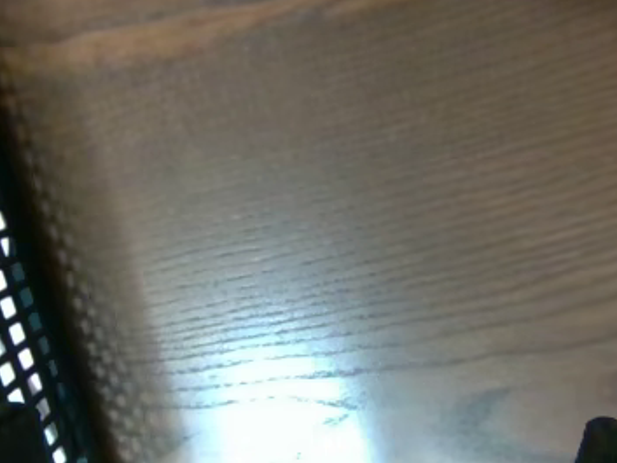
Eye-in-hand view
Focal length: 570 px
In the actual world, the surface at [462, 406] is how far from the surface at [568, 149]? about 12.7 cm
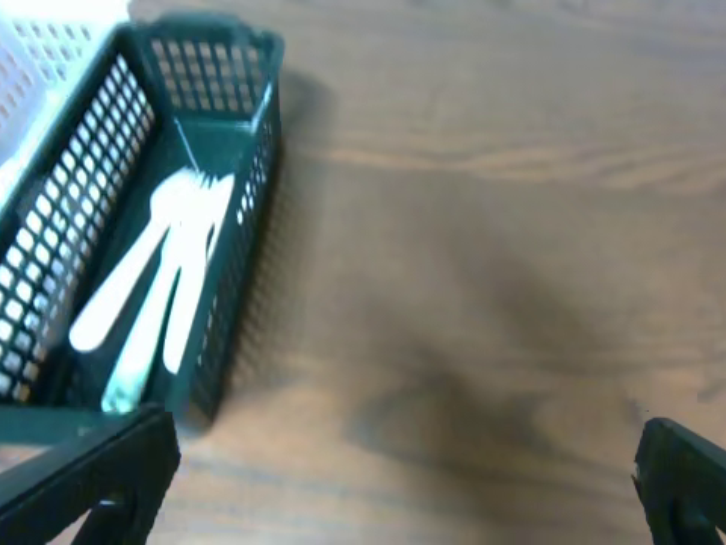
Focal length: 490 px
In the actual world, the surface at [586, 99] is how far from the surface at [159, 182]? about 38.8 cm
